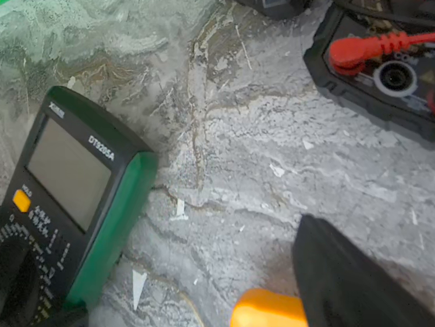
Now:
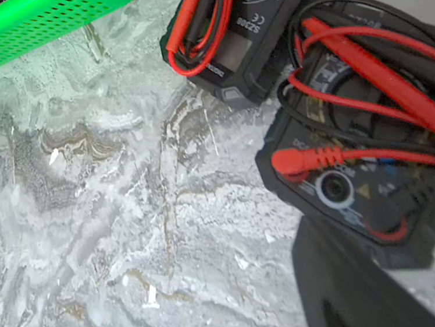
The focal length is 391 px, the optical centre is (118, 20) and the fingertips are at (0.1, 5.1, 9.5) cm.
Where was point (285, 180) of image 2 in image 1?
[339, 74]
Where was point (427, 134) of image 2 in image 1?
out of view
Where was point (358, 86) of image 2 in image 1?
out of view
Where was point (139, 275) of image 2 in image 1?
[166, 190]
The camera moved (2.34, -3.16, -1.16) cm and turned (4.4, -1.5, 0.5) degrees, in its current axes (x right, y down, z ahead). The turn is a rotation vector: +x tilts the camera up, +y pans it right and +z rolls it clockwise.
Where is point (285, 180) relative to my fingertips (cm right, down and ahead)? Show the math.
In image 1: (339, 74)
Lens distortion: small, but non-square pixels can throw off triangulation
Estimated depth ≈ 16.6 cm
Right of the camera ≈ 7.1 cm
Down from the camera ≈ 6.3 cm
From the fingertips = (right, down, depth) − fingertips = (7.1, 6.3, 16.6) − (0.1, 5.1, 9.5) = (7.0, 1.2, 7.1) cm
Is that point where the fingertips would close? no
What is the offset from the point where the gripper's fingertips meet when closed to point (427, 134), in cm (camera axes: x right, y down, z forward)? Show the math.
In image 1: out of view, so can't triangulate
Estimated depth ≈ 14.3 cm
Right of the camera ≈ 11.4 cm
Down from the camera ≈ 3.9 cm
From the fingertips = (right, down, depth) − fingertips = (11.4, 3.9, 14.3) − (0.1, 5.1, 9.5) = (11.3, -1.2, 4.8) cm
Is that point where the fingertips would close? no
